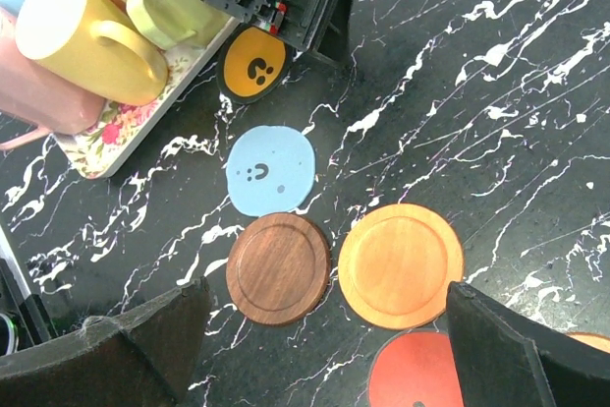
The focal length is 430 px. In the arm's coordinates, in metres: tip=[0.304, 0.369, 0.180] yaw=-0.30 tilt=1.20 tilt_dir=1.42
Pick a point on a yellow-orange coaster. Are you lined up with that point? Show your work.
Yellow-orange coaster: pixel (402, 258)
Where the gripper would land if lowered straight down: (413, 329)
Gap right in the image: about -0.005 m
Gap up in the image: about 0.050 m
Image right, in the arm's axes = (cos(yaw), sin(yaw)) = (cos(-0.30), sin(-0.30)) = (0.955, -0.296)
Image up, in the arm's axes = (-sin(yaw), cos(yaw)) = (0.296, 0.955)
Move = gap right * image right + gap up * image up = -0.005 * (0.955, -0.296) + 0.050 * (0.296, 0.955) = (0.010, 0.049) m
New position = tip + move = (0.304, 0.369) + (0.010, 0.049) = (0.314, 0.418) m
Distance to move = sqrt(0.010^2 + 0.049^2) = 0.050 m
Lined up (within 0.02 m)? 0.050 >= 0.02, so no
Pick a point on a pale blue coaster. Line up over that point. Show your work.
Pale blue coaster: pixel (271, 152)
Where the gripper would land if lowered straight down: (413, 329)
Gap right in the image: about -0.115 m
Gap up in the image: about 0.154 m
Image right, in the arm's axes = (cos(yaw), sin(yaw)) = (cos(-0.30), sin(-0.30)) = (0.955, -0.296)
Image up, in the arm's axes = (-sin(yaw), cos(yaw)) = (0.296, 0.955)
Move = gap right * image right + gap up * image up = -0.115 * (0.955, -0.296) + 0.154 * (0.296, 0.955) = (-0.064, 0.181) m
New position = tip + move = (0.304, 0.369) + (-0.064, 0.181) = (0.240, 0.550) m
Distance to move = sqrt((-0.064)^2 + 0.181^2) = 0.192 m
Lined up already (within 0.02 m)? 0.192 >= 0.02, so no
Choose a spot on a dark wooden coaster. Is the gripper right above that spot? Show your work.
Dark wooden coaster: pixel (280, 258)
Where the gripper would land if lowered straight down: (413, 329)
Gap right in the image: about -0.102 m
Gap up in the image: about 0.059 m
Image right, in the arm's axes = (cos(yaw), sin(yaw)) = (cos(-0.30), sin(-0.30)) = (0.955, -0.296)
Image up, in the arm's axes = (-sin(yaw), cos(yaw)) = (0.296, 0.955)
Move = gap right * image right + gap up * image up = -0.102 * (0.955, -0.296) + 0.059 * (0.296, 0.955) = (-0.080, 0.087) m
New position = tip + move = (0.304, 0.369) + (-0.080, 0.087) = (0.224, 0.456) m
Distance to move = sqrt((-0.080)^2 + 0.087^2) = 0.118 m
Lined up (within 0.02 m)? 0.118 >= 0.02, so no
